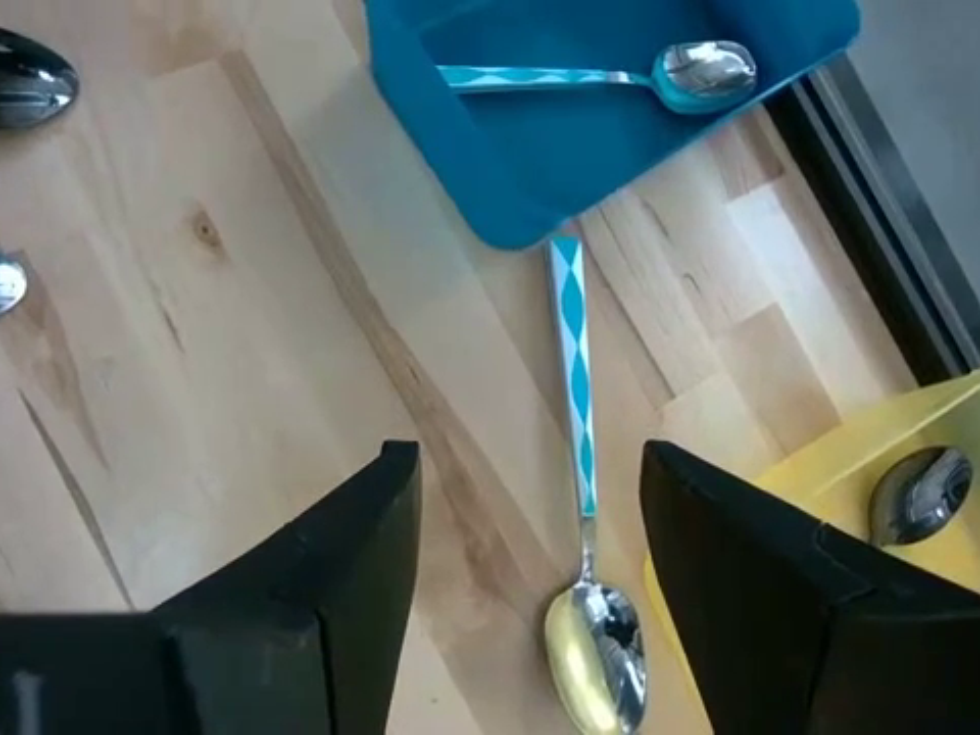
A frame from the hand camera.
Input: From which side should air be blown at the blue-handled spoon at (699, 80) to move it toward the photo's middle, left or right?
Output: right
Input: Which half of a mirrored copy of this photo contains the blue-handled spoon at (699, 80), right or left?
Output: left
